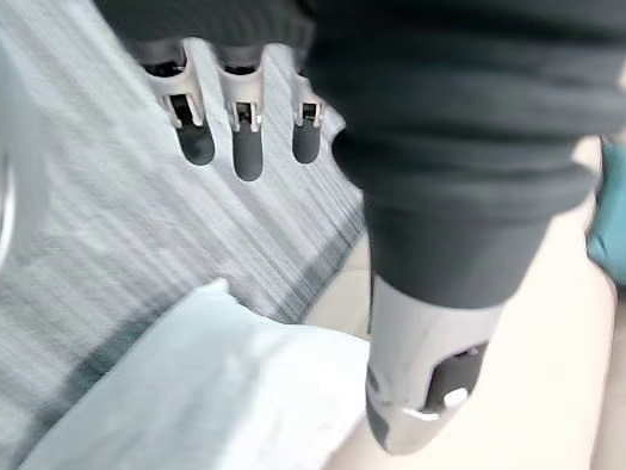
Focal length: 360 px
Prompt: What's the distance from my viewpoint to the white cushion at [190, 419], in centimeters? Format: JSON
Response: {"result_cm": 34}

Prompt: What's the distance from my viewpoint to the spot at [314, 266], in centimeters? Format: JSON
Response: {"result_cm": 81}

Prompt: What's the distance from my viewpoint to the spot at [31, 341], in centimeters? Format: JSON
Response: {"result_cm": 48}

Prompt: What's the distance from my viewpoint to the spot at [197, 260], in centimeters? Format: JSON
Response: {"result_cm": 65}

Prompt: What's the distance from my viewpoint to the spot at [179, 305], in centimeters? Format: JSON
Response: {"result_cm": 60}

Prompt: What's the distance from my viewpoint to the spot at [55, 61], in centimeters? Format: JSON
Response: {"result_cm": 54}

